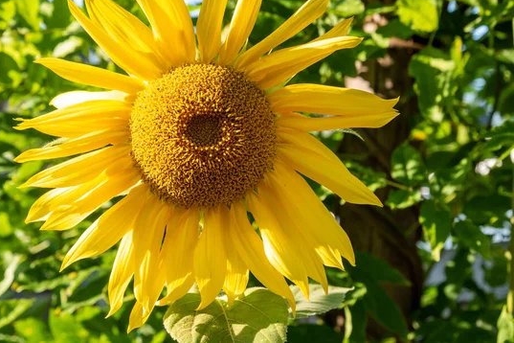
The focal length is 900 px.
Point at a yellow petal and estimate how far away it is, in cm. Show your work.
Pixel: (328, 101)
Edges: (269, 97), (395, 103)
Size in the image = √((395 - 269)² + (103 - 97)²) = 126 px
Real size ≈ 7.5 cm
Distance from the camera = focal length × real size / size in the image = 900 × 7.5 / 126 = 53.6 cm
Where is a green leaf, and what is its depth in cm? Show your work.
Pixel: (432, 81)
Edges: (430, 48), (434, 121)
Size in the image = √((434 - 430)² + (121 - 48)²) = 73 px
Real size ≈ 5.5 cm
Distance from the camera = focal length × real size / size in the image = 900 × 5.5 / 73 = 67.8 cm
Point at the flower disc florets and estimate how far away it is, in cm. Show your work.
Pixel: (203, 135)
Edges: (130, 127), (274, 143)
Size in the image = √((274 - 130)² + (143 - 127)²) = 145 px
Real size ≈ 9.0 cm
Distance from the camera = focal length × real size / size in the image = 900 × 9.0 / 145 = 55.9 cm
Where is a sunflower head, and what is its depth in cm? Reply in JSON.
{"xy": [200, 146], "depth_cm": 55.7}
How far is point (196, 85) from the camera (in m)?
0.555
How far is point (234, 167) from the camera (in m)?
0.560
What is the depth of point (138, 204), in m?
0.566
